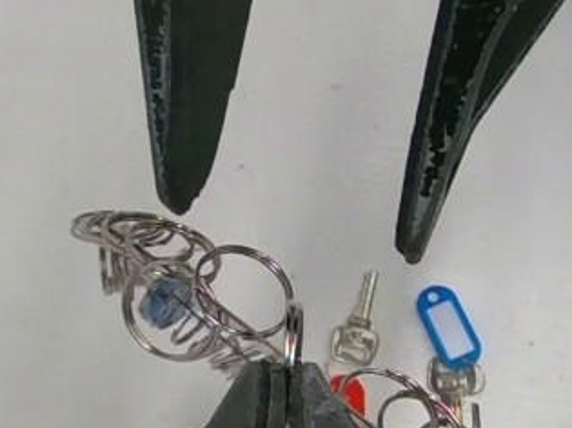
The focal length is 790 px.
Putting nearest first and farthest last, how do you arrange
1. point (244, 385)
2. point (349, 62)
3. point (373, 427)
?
point (244, 385), point (373, 427), point (349, 62)

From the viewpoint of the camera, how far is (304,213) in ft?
1.455

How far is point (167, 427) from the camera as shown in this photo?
41.0cm

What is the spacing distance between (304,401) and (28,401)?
0.344 meters

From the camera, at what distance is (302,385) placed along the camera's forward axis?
0.126 metres

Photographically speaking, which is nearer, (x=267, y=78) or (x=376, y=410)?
(x=376, y=410)

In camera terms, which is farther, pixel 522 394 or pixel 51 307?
pixel 51 307

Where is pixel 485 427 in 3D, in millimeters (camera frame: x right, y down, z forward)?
(103, 110, 398)

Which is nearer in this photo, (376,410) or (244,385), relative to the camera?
(244,385)

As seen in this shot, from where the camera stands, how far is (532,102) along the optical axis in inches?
17.88

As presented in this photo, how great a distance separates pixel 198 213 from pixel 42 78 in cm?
13.2

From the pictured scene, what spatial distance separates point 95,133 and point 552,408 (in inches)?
11.78

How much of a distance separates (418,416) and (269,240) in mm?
125

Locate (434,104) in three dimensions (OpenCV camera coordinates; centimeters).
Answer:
(2.7, -1.9, 14.2)

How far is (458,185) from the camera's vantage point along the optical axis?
17.41 inches

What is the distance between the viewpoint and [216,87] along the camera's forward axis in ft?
0.537

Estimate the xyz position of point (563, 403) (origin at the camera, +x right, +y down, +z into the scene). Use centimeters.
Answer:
(14.4, 9.8, 39.8)

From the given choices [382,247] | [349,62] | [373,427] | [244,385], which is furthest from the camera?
[349,62]

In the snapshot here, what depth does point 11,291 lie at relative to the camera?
17.50 inches

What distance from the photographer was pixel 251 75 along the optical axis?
0.473 meters

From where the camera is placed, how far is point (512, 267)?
42.5 centimetres

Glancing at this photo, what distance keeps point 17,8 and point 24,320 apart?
198 millimetres

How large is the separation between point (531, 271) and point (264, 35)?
20.7cm
